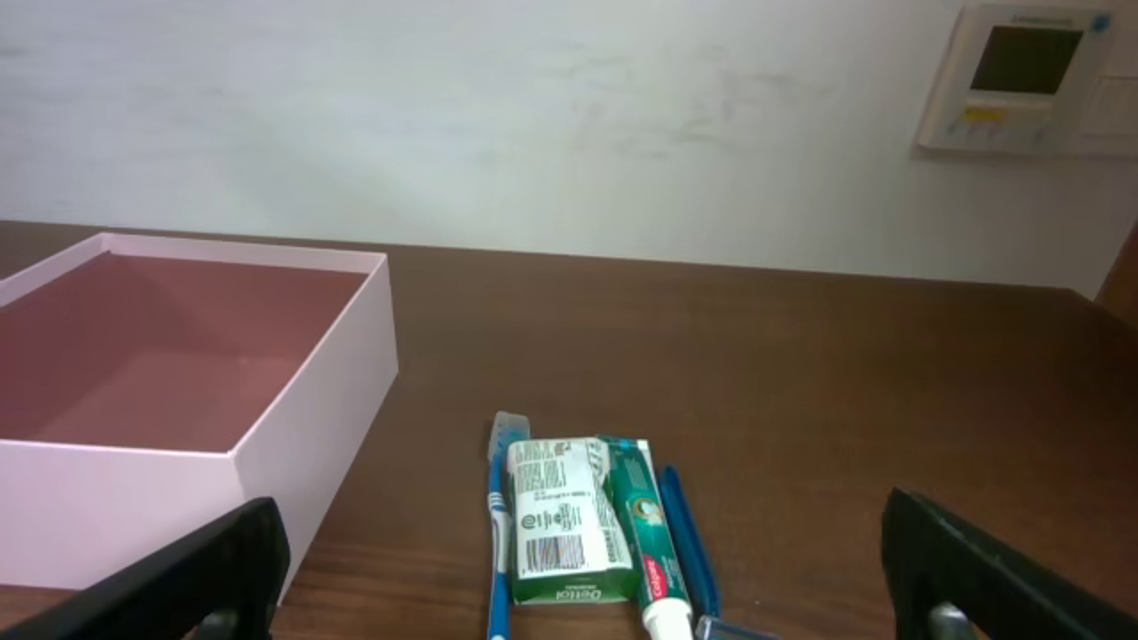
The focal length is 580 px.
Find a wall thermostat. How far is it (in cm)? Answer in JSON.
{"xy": [1028, 50], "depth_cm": 51.7}
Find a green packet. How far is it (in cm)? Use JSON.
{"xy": [571, 560], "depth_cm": 25.3}
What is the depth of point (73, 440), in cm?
34.0
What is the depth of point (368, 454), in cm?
34.5
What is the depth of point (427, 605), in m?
0.26
